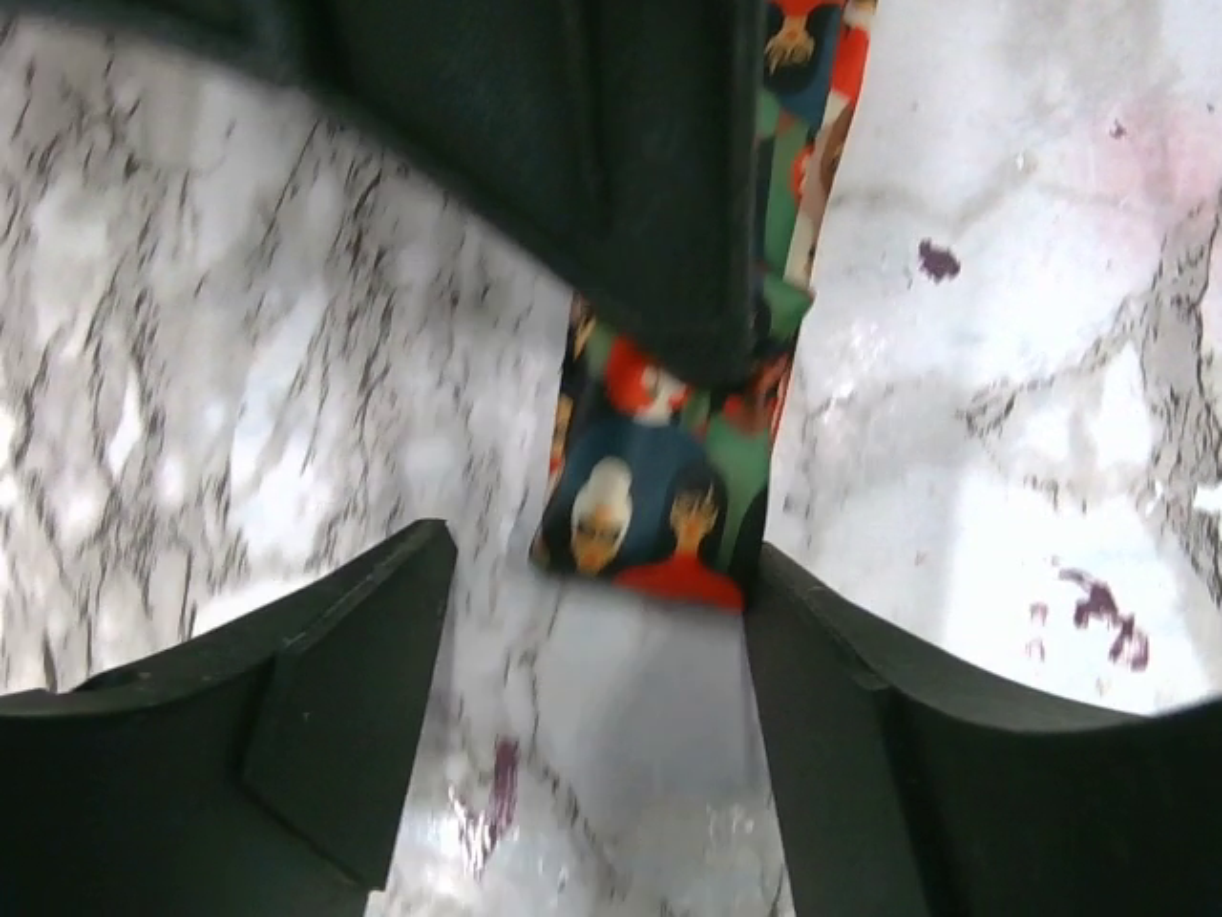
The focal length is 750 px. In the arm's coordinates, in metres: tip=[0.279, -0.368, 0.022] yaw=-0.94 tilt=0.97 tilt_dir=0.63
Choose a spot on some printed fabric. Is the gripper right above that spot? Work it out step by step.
Printed fabric: at (655, 511)
Where the gripper would land: (584, 561)
Error right in the picture ≈ 0.014 m
Error up in the picture ≈ 0.009 m
Picture right, in the arm's axes = (cos(yaw), sin(yaw)) = (cos(-0.94), sin(-0.94)) = (0.590, -0.808)
Picture up, in the arm's axes = (-sin(yaw), cos(yaw)) = (0.808, 0.590)
Move = error right * picture right + error up * picture up = 0.014 * (0.590, -0.808) + 0.009 * (0.808, 0.590) = (0.016, -0.006) m
Target = tip + move = (0.279, -0.368) + (0.016, -0.006) = (0.295, -0.374) m
Length of the move = sqrt(0.016^2 + (-0.006)^2) = 0.017 m
Lined up (within 0.02 m)? 0.017 < 0.02, so yes
